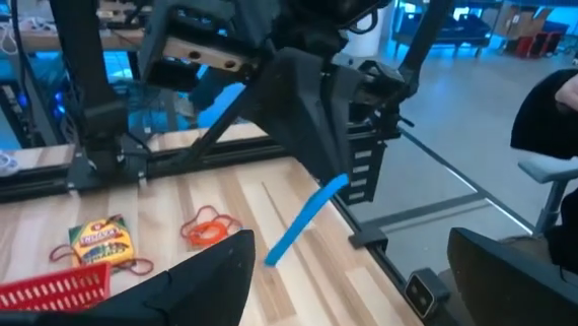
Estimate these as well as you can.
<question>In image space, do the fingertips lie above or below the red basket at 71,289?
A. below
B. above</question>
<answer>B.</answer>
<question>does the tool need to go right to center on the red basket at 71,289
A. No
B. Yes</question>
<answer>A.</answer>
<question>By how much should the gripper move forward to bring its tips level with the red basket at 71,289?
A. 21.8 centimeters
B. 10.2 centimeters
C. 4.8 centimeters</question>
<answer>A.</answer>
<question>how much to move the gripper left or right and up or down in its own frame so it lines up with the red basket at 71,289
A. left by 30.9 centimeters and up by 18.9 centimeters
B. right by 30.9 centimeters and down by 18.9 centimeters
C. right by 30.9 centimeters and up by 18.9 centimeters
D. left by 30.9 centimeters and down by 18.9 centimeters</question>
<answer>D.</answer>
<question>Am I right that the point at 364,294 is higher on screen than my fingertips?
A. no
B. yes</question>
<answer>A.</answer>
